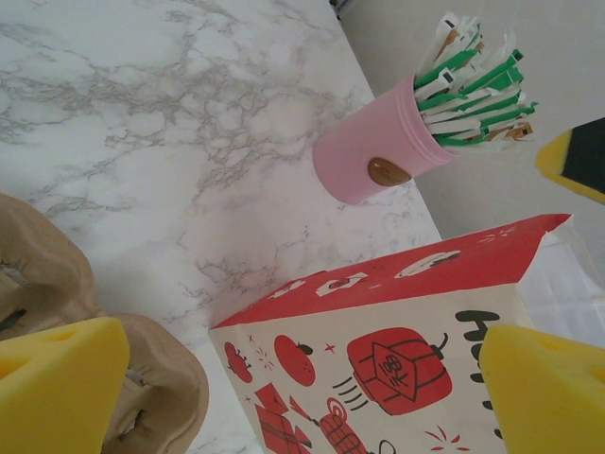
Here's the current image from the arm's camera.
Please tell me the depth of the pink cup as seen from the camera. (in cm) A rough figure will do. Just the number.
42

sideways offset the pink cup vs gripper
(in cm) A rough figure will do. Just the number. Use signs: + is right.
+7

